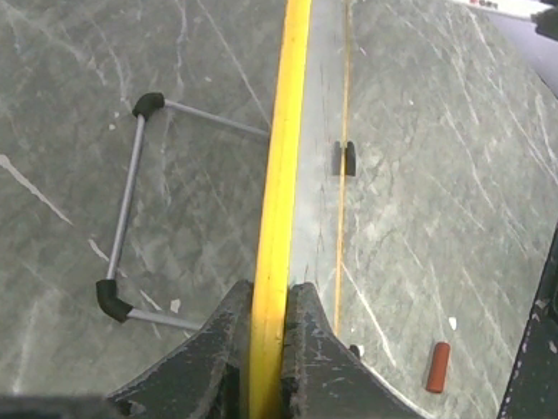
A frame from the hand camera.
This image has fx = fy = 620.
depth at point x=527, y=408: 507 millimetres
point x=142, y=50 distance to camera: 437 millimetres
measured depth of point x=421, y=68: 631 millimetres
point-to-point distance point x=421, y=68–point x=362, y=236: 235 millimetres
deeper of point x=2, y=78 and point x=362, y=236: Point x=362, y=236
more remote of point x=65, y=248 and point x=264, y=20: Point x=264, y=20
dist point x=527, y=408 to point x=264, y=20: 393 millimetres
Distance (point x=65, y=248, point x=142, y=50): 161 millimetres
